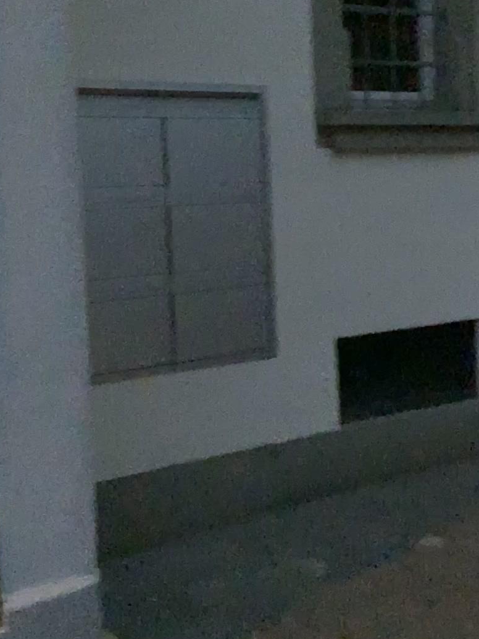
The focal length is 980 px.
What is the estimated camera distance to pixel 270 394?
3.80m

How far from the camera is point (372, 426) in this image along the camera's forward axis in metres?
4.05

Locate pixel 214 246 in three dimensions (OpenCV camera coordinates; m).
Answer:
(-0.09, -0.27, 3.60)

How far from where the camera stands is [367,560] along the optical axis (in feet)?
10.8

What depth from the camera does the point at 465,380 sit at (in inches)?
171

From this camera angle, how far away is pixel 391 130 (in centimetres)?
389

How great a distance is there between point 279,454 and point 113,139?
4.47 ft

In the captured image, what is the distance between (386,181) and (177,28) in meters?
1.09

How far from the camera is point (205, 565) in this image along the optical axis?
3338 mm

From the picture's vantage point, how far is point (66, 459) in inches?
99.7

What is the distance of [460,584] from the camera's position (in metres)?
3.09

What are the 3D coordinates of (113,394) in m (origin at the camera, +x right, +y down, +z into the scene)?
(-0.43, 0.25, 3.46)

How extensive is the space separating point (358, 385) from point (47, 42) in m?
2.16

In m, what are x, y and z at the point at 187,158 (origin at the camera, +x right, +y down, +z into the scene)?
(-0.19, -0.58, 3.51)

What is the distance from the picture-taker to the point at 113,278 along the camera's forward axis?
3422mm
